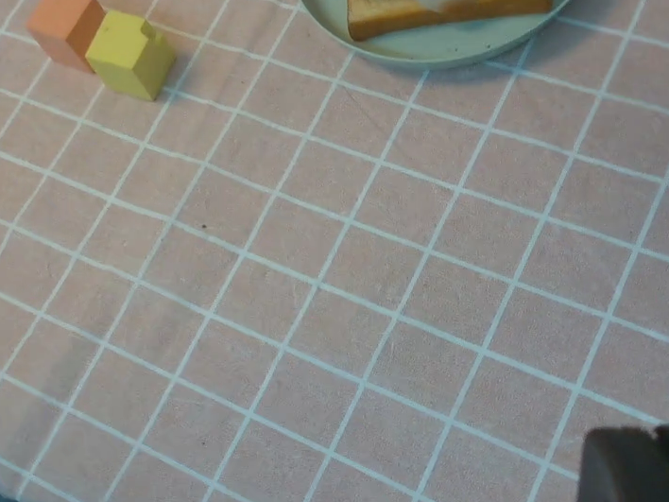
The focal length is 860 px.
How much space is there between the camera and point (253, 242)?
0.484 metres

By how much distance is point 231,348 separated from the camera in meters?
0.460

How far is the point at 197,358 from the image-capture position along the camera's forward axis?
0.462 m

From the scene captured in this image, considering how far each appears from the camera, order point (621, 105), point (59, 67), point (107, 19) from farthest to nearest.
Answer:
point (59, 67)
point (107, 19)
point (621, 105)

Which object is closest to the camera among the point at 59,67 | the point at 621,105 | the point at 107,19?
the point at 621,105

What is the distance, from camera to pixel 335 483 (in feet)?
1.380

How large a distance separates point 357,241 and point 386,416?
99 mm

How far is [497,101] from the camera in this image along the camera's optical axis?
19.34 inches

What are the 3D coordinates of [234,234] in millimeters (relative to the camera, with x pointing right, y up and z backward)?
(-57, 9, -488)

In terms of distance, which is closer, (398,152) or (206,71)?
(398,152)

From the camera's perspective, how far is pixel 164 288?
483mm

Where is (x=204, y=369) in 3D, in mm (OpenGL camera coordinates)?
(-70, -64, -458)

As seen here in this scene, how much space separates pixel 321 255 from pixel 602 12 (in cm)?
21.3

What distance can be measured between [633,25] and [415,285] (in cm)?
19.5

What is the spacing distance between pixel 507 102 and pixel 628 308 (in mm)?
136

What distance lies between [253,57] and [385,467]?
10.50 inches

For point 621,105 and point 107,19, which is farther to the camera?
point 107,19

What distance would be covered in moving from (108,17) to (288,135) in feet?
0.438

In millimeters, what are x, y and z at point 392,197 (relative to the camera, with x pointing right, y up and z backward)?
(32, 30, -479)

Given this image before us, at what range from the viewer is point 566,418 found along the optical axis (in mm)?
413

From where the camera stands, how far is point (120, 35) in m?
0.516

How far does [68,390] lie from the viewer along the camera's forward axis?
469mm

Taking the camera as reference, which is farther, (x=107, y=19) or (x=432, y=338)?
(x=107, y=19)
